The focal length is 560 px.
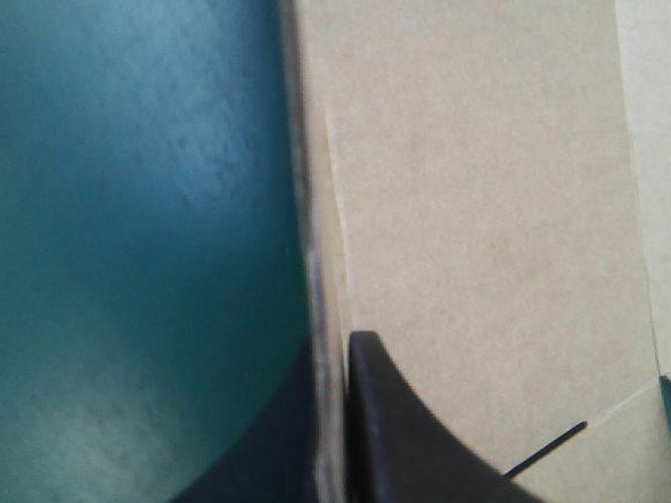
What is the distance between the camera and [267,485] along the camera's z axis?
0.223 ft

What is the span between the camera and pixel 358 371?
0.324ft

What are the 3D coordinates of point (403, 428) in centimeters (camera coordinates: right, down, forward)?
(1.0, 2.5, 8.1)

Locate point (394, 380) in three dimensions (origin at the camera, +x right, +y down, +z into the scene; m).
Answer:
(0.010, 0.022, 0.096)

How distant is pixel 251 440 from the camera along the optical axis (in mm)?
80

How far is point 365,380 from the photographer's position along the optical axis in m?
0.095

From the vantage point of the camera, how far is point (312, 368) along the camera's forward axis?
100mm

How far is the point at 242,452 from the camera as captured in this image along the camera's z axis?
0.077m

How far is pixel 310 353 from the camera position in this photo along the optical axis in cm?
10.8

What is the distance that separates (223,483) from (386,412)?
27 mm

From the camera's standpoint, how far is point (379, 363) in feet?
0.335

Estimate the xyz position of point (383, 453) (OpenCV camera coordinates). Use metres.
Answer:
(0.006, 0.026, 0.075)

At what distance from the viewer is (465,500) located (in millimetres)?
63
